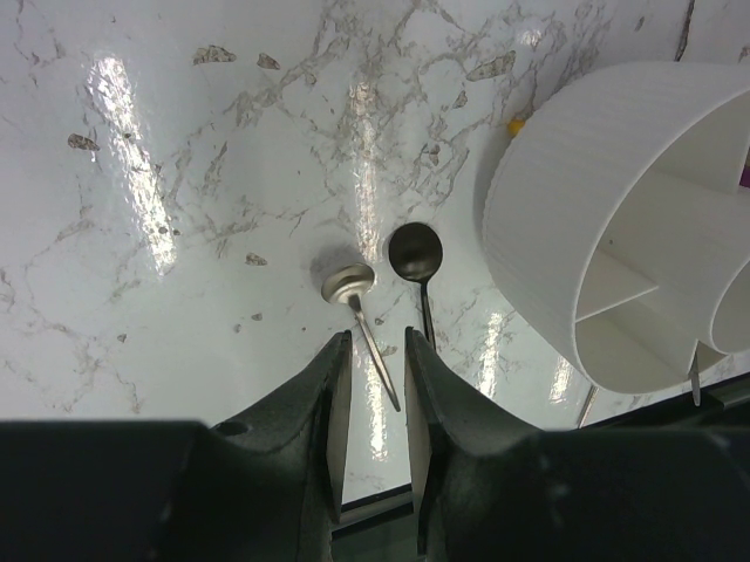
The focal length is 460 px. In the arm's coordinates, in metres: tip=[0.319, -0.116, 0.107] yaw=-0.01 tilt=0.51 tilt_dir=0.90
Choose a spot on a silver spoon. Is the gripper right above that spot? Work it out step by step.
Silver spoon: pixel (345, 287)
Going straight down, the gripper lands at: (315, 234)
Offset right in the picture ~ 0.011 m
Offset up in the picture ~ -0.027 m
Picture right, in the arm's axes = (cos(yaw), sin(yaw)) = (cos(-0.01), sin(-0.01)) = (1.000, -0.010)
Picture up, in the arm's axes = (-sin(yaw), cos(yaw)) = (0.010, 1.000)
Move = offset right * picture right + offset up * picture up = 0.011 * (1.000, -0.010) + (-0.027) * (0.010, 1.000) = (0.011, -0.027) m
Target = tip + move = (0.319, -0.116) + (0.011, -0.027) = (0.330, -0.143) m
Length of the move = sqrt(0.011**2 + (-0.027)**2) = 0.029 m
Lined up (within 0.02 m)? 0.029 >= 0.02, so no
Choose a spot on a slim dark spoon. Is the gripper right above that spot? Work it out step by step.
Slim dark spoon: pixel (415, 248)
Going straight down, the gripper lands at: (315, 234)
Offset right in the picture ~ 0.053 m
Offset up in the picture ~ -0.013 m
Picture right, in the arm's axes = (cos(yaw), sin(yaw)) = (cos(-0.01), sin(-0.01)) = (1.000, -0.010)
Picture up, in the arm's axes = (-sin(yaw), cos(yaw)) = (0.010, 1.000)
Move = offset right * picture right + offset up * picture up = 0.053 * (1.000, -0.010) + (-0.013) * (0.010, 1.000) = (0.053, -0.014) m
Target = tip + move = (0.319, -0.116) + (0.053, -0.014) = (0.372, -0.130) m
Length of the move = sqrt(0.053**2 + (-0.014)**2) = 0.055 m
Lined up (within 0.02 m)? 0.055 >= 0.02, so no
